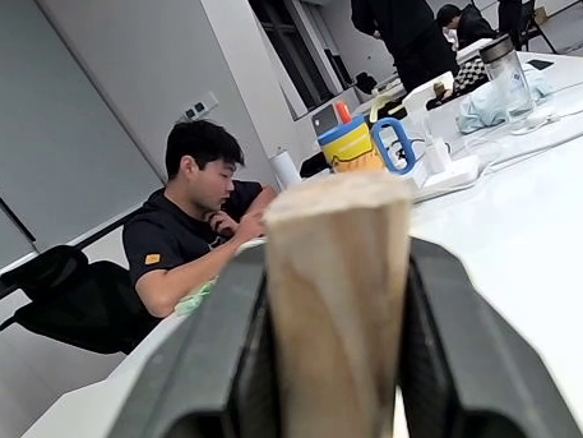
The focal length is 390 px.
The surface at (553, 304) is more remote from the camera than the surface at (325, 356) by 25.4 centimetres.
The surface at (319, 340) has a depth from the camera of 6.6 centimetres.
The surface at (415, 286) sits 6.6 centimetres from the camera.
As the crow flies, the surface at (545, 285) to the surface at (415, 286) is 36.0 centimetres.
Looking through the camera, the surface at (343, 248) is about 6.2 centimetres away.
The distance between the camera and the surface at (545, 285) comes out to 34.7 centimetres.
